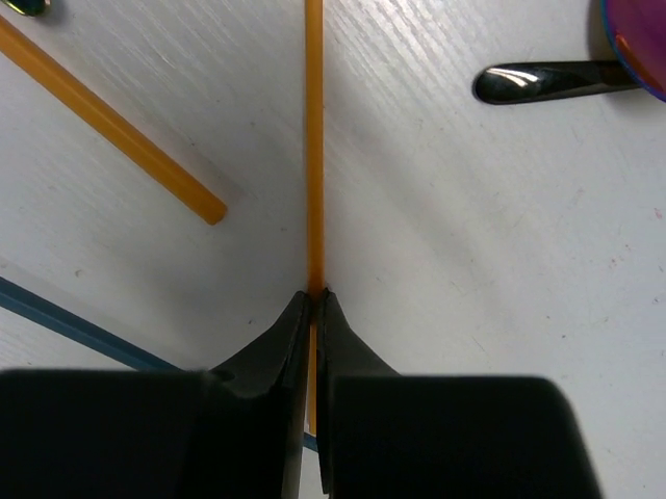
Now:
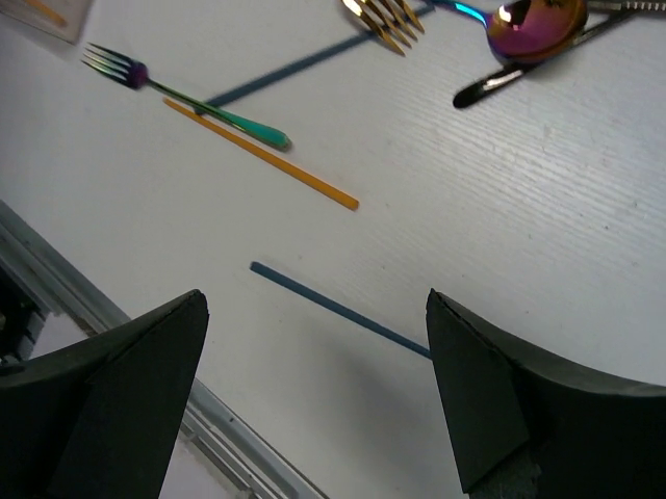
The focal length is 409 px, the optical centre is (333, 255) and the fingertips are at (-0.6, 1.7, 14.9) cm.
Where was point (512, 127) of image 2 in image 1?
[538, 170]
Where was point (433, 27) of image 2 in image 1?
out of view
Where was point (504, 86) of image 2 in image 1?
[566, 98]
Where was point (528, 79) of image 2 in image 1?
[606, 101]
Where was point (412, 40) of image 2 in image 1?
out of view
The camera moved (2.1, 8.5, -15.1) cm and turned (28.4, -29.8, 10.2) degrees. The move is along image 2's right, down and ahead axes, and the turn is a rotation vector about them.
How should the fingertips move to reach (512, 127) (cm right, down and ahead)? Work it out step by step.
Match in image 1: (538, 170)
Lens distortion: small
With the camera's turn undone = (538, 170) rotated by (-28.4, 29.8, -10.2) degrees = (932, 309)
Disparity in x = 932 - 512 = 420 px
Pixels from centre = 932 - 333 = 599 px
Depth = (focal length * move right - pixels from centre * move ahead) / disparity = (409 * 2.1 - 599 * (-15.1)) / 420 = (858.9 - (-9044.9)) / 420 = 9903.8 / 420 = 23.6 cm
Right of the camera = (x - centre x) * depth / focal length = (512 - 333) * 23.6 / 409 = 10.3 cm
Down from the camera = (y - centre y) * depth / focal length = (127 - 255) * 23.6 / 409 = -7.4 cm
From the fingertips = (right, down, depth) - fingertips = (10.3, -7.4, 23.6) - (-0.6, 1.7, 14.9) = (10.9, -9.1, 8.7) cm
Between the fingers? no
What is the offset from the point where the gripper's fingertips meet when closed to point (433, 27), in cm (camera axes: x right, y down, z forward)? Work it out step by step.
Match in image 1: out of view, so can't triangulate
Depth by eye ~ 25.0 cm
Right of the camera ~ 6.2 cm
Down from the camera ~ -14.1 cm
From the fingertips = (right, down, depth) - fingertips = (6.2, -14.1, 25.0) - (-0.6, 1.7, 14.9) = (6.8, -15.8, 10.1) cm
Between the fingers? no
